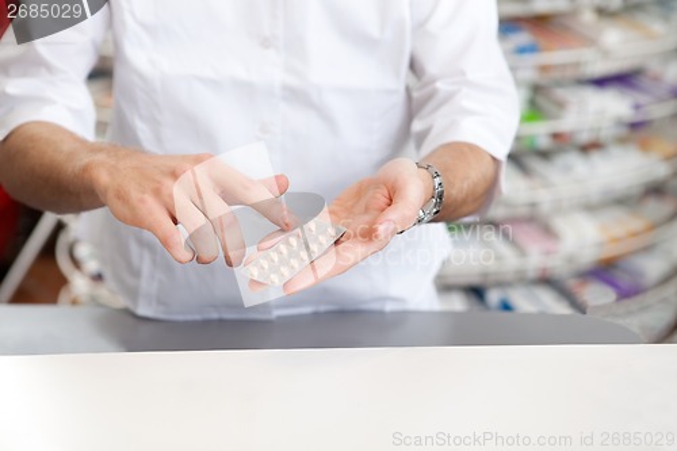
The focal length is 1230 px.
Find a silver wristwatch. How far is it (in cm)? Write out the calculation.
Position in the image: (435, 198)
Edges: (425, 222), (433, 167)
Apparent size = sqrt((433 - 425)**2 + (222 - 167)**2) = 56 px
True size ~ 5.5 cm
Depth = focal length * true size / apparent size = 1230 * 5.5 / 56 = 120.8 cm
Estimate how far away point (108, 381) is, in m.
1.031
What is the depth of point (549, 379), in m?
1.045
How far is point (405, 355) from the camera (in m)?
1.077
